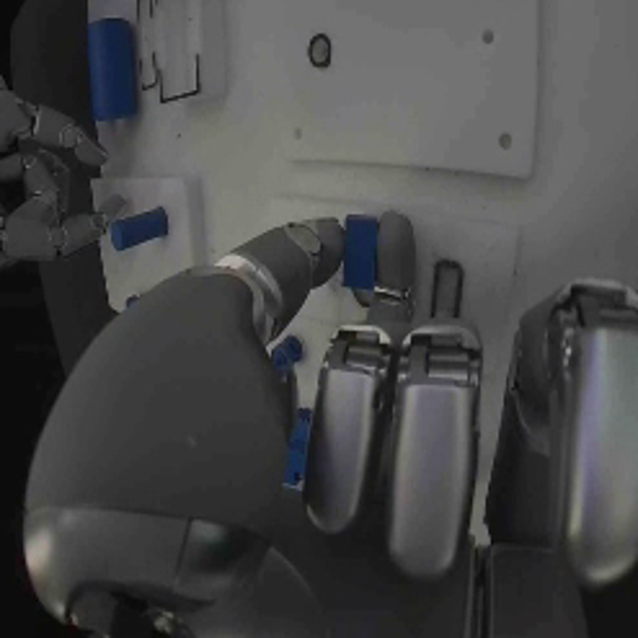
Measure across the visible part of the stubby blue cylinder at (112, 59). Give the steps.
Real span ≈ 6.0 cm
Opposite edges: (112, 19), (112, 120)
Apparent span = 120 - 19 = 101 px
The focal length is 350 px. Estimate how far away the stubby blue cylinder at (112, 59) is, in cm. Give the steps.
Distance from the camera = focal length * real span / apparent span = 350 * 6.0 / 101 = 20.8 cm
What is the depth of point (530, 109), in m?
0.100
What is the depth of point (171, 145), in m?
0.229
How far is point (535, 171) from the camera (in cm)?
11.0
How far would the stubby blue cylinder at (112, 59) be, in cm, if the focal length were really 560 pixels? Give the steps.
Distance from the camera = focal length * real span / apparent span = 560 * 6.0 / 101 = 33.3 cm
